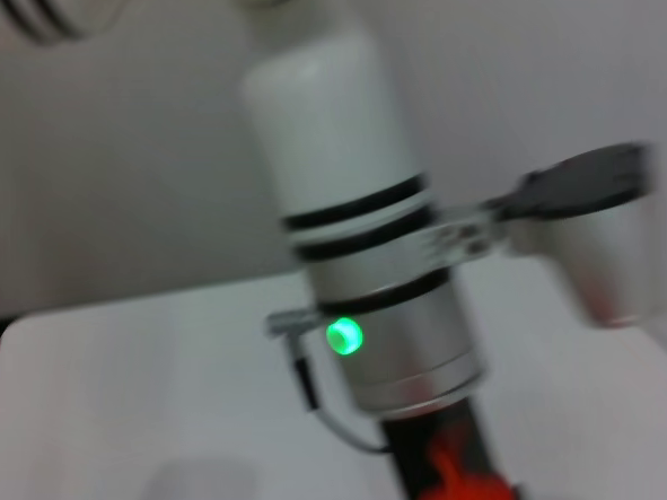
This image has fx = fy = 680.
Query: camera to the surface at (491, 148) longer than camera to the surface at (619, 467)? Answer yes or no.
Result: yes
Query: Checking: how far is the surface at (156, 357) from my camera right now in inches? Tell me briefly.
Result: The scene depth at the surface at (156, 357) is 26.0 in.
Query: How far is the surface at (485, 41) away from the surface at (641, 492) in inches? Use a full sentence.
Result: Taking depth into account, the surface at (485, 41) and the surface at (641, 492) are 17.4 in apart.
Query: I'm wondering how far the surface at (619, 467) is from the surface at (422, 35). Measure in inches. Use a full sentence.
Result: The vector from the surface at (422, 35) to the surface at (619, 467) has a length of 17.4 in.
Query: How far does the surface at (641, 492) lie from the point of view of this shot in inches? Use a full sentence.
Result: The surface at (641, 492) has a depth from the camera of 19.8 in.
